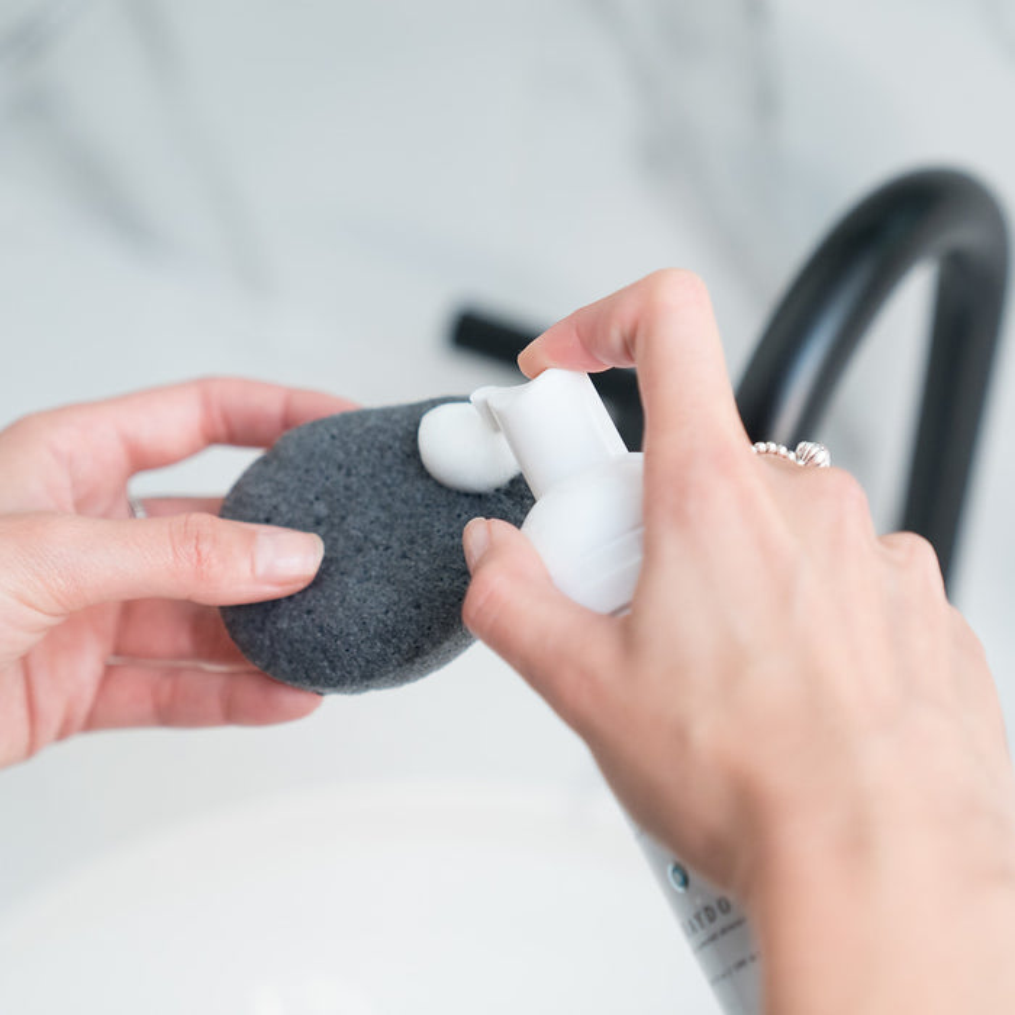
Camera-to-silver ring located at (798, 454) range?
=> About 373mm.
Depth reading at the bottle nozzle located at (551, 425)?
=> About 348mm.
closest to cam between the grey konjac sponge located at (364, 553) and the pump dispenser head located at (574, 483)?
=> The pump dispenser head.
What's the range from the camera to the black faucet located at (840, 326)?
=> About 427mm.
Tell me how far into the scene the surface at (978, 123) sits, measured from the camera.
=> About 596mm.
